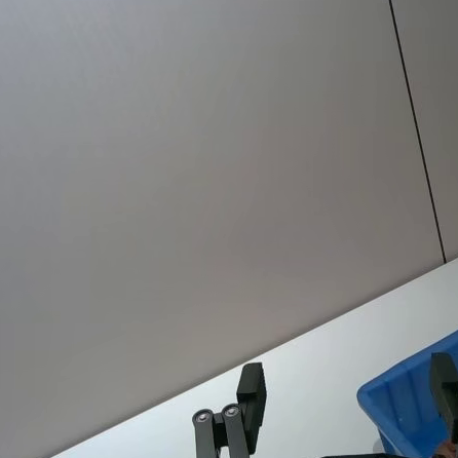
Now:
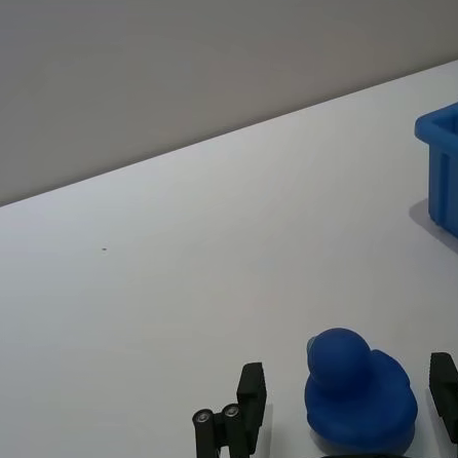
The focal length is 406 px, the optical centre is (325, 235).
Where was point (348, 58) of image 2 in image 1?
[341, 286]
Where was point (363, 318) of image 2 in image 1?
out of view
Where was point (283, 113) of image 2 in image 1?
[294, 337]
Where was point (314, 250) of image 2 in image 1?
out of view
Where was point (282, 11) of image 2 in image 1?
[284, 269]
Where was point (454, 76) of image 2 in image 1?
[430, 288]
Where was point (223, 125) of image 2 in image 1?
[246, 355]
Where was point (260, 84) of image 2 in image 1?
[272, 320]
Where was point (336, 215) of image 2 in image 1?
[319, 452]
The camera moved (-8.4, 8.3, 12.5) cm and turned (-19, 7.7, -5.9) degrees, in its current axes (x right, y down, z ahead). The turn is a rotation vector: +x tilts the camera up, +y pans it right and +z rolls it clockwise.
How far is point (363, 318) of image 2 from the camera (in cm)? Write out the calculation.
Same point in image 1: out of view, so can't triangulate
Depth by eye ≈ 22.5 cm
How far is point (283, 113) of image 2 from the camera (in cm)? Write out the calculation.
Same point in image 1: (294, 337)
Lens distortion: small
With the camera's turn undone = (294, 337) rotated by (19, -7.7, 5.9) degrees = (236, 194)
Shift in y = 194 - 113 = 81 px
Pixels from centre = 194 - 235 = -41 px
Depth = (focal length * move down - pixels from centre * move ahead) / shift = (406 * 8.3 - (-41) * 12.5) / 81 = (3369.8 - (-512.5)) / 81 = 3882.3 / 81 = 47.9 cm
